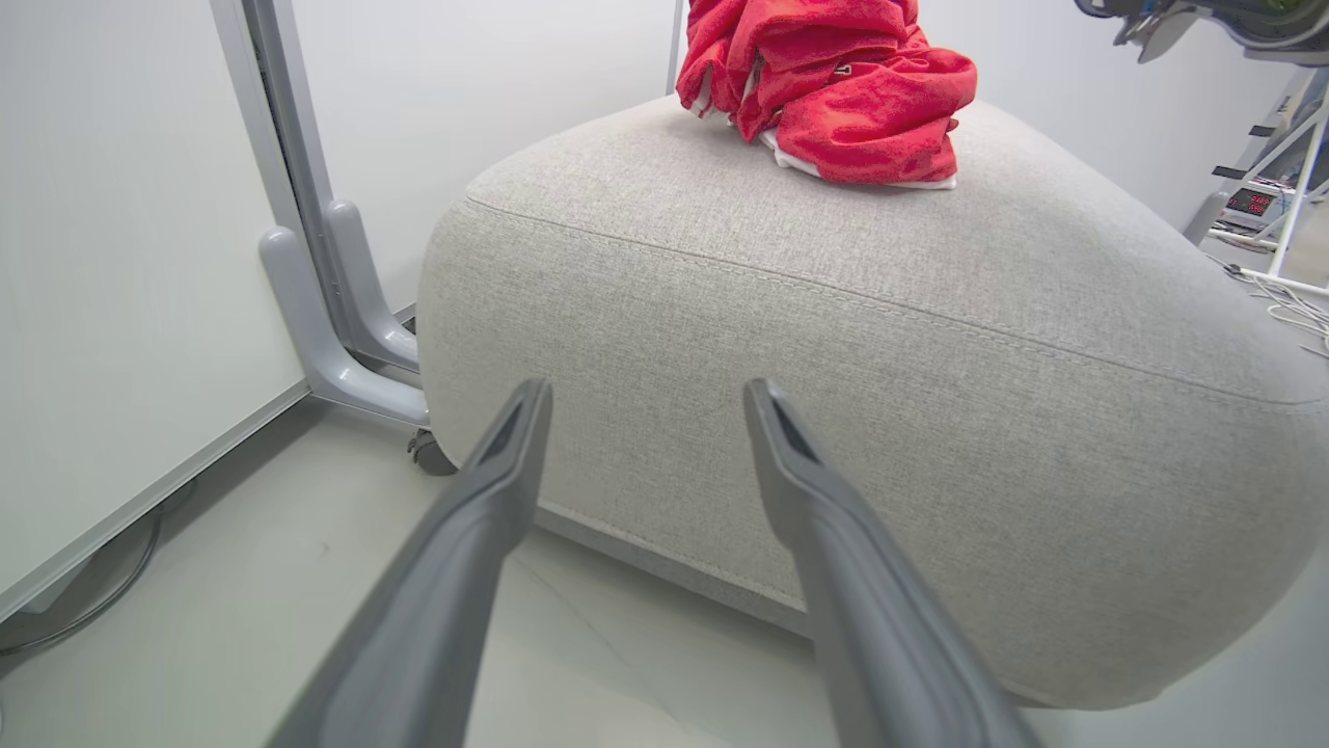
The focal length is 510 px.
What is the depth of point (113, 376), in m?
0.367
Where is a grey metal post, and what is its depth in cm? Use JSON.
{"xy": [310, 259], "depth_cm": 51.1}
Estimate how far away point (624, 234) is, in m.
0.288
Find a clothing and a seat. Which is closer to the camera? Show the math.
Clothing: pixel (832, 92), depth ≈ 29.1 cm
Seat: pixel (832, 365), depth ≈ 25.2 cm
Comparison: 25.2 < 29.1
Closer to the camera: seat
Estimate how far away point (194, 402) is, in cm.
43.1
